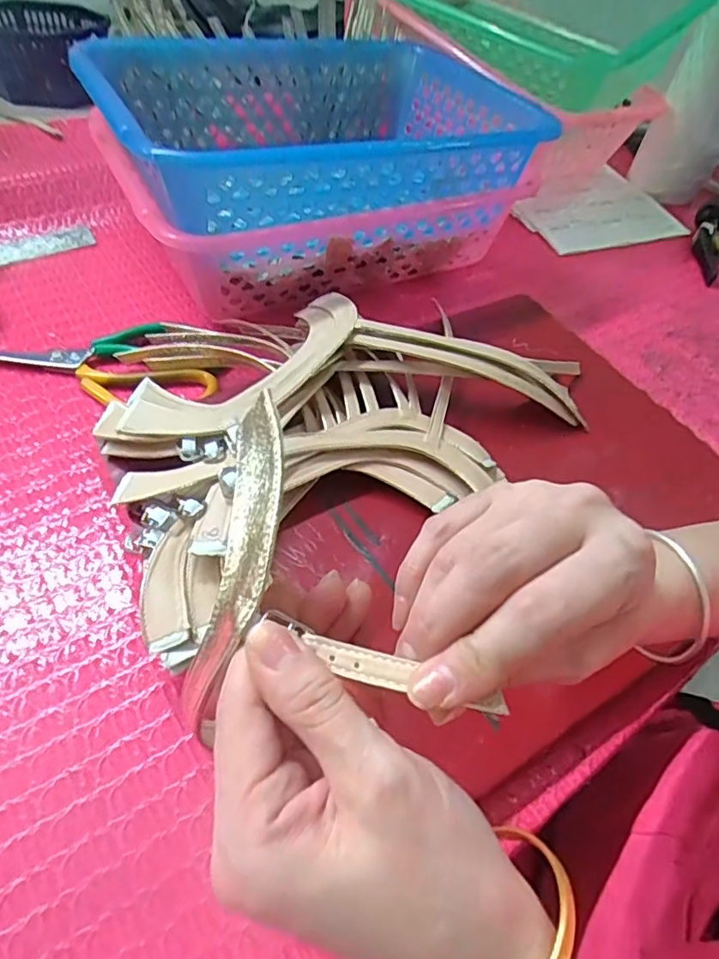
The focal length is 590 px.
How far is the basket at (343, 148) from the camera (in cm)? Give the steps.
Opposite edges: (108, 124), (560, 130)
Physical size ≈ 39.6 cm
Apparent size = √((560 - 108)² + (130 - 124)²) = 452 px
Depth = focal length × physical size / apparent size = 590 × 39.6 / 452 = 51.7 cm
